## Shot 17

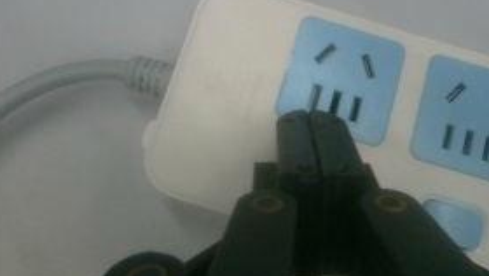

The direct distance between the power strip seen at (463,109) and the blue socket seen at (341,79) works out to 4 centimetres.
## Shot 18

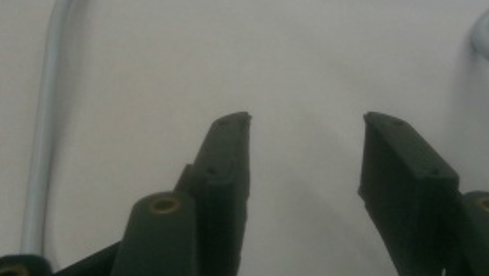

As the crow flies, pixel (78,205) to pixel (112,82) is 6 centimetres.
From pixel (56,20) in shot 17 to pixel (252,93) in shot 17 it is 9 centimetres.
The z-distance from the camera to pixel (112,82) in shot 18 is 19 centimetres.
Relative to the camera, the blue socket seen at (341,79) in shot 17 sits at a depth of 12 centimetres.
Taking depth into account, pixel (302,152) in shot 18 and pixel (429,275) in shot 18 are 9 centimetres apart.
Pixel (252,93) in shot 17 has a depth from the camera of 12 centimetres.
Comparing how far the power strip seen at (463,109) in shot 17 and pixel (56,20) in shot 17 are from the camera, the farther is pixel (56,20) in shot 17.
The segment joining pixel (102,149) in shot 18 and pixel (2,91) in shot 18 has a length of 7 centimetres.
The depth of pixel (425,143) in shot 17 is 11 centimetres.
